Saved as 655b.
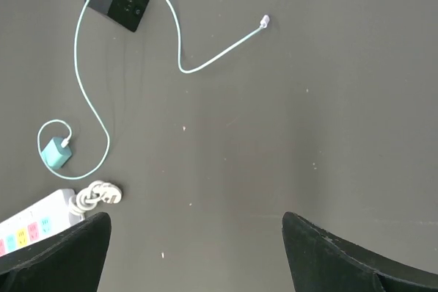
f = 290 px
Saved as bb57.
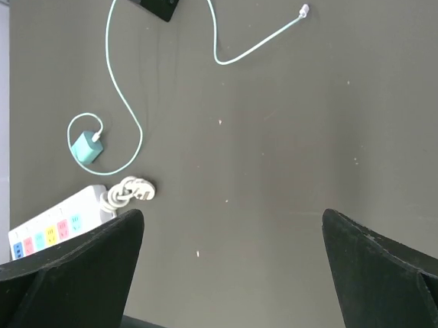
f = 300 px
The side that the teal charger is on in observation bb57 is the left.
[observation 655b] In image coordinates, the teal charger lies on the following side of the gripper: left.
